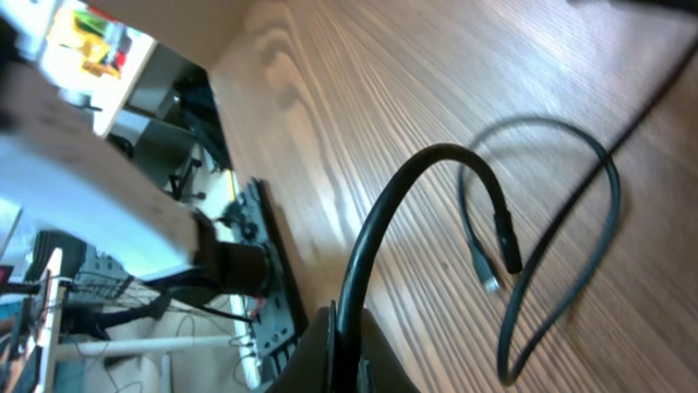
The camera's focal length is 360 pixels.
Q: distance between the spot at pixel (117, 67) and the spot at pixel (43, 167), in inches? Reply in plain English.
The spot at pixel (117, 67) and the spot at pixel (43, 167) sit about 84.9 inches from each other.
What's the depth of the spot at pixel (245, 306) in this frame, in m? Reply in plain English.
In camera coordinates, the spot at pixel (245, 306) has a depth of 0.414 metres.
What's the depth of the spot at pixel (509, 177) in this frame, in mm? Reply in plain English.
In camera coordinates, the spot at pixel (509, 177) has a depth of 291 millimetres.
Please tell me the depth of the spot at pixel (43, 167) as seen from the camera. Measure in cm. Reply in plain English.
From the lens, the spot at pixel (43, 167) is about 19.0 centimetres away.
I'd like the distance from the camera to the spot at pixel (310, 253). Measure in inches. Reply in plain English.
The z-distance from the camera to the spot at pixel (310, 253) is 17.0 inches.
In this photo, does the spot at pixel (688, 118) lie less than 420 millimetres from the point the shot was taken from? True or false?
true
